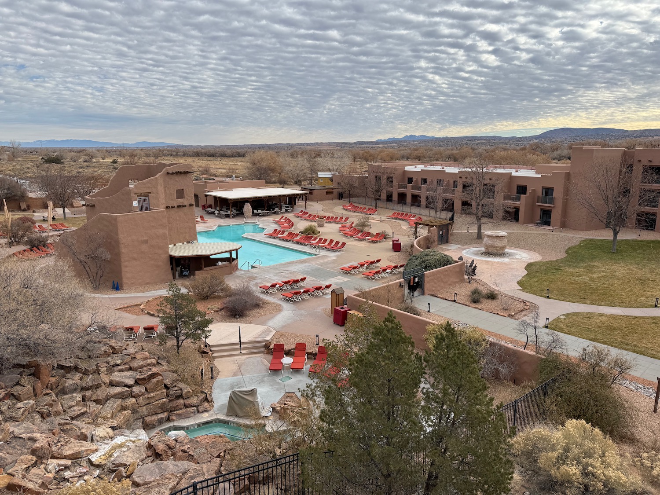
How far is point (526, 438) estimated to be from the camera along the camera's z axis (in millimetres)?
9594

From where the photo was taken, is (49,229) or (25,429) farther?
(49,229)

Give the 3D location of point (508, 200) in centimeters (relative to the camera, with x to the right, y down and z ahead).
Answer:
(1714, -448, 4284)

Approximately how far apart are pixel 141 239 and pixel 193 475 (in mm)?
17627

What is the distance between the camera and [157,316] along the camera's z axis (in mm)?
19469

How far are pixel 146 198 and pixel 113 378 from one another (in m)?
16.3

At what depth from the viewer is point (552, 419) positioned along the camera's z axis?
11.3 m

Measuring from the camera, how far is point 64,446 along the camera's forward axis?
964 cm

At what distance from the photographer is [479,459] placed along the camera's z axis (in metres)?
6.57

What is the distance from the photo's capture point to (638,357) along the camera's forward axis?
15.6m

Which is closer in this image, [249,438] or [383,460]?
[383,460]

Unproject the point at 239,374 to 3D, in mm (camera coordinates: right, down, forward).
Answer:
(-3165, 4429, 15531)

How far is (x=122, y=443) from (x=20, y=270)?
27.3 feet

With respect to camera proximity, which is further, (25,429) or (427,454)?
(25,429)

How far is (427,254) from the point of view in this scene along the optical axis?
25.4 m

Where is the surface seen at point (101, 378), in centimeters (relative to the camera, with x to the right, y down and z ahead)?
(-695, 397, 1356)

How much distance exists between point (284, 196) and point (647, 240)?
36761mm

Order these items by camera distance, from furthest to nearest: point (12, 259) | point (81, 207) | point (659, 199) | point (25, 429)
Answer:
1. point (81, 207)
2. point (659, 199)
3. point (12, 259)
4. point (25, 429)

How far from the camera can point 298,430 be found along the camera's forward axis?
32.1ft

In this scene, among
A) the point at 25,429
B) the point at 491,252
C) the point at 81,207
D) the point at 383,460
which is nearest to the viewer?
the point at 383,460

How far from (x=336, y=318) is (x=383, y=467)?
12.6m

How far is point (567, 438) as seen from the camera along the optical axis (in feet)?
30.2

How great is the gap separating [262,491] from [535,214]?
1557 inches
